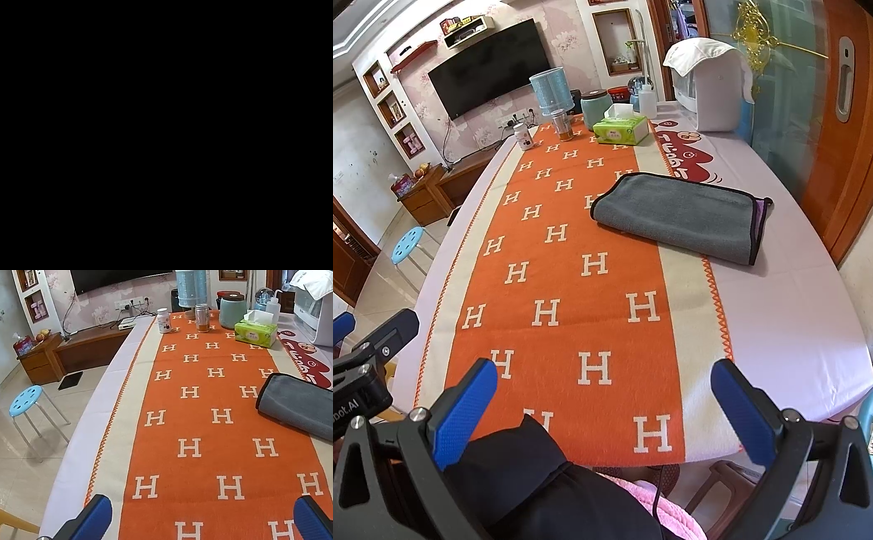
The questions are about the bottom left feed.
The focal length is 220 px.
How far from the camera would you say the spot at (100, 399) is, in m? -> 0.604m
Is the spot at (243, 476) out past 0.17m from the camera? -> yes
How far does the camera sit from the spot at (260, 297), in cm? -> 83.8cm
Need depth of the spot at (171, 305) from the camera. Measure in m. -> 2.177m
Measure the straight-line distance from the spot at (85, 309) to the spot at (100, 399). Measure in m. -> 2.197m
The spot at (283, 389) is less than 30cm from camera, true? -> no
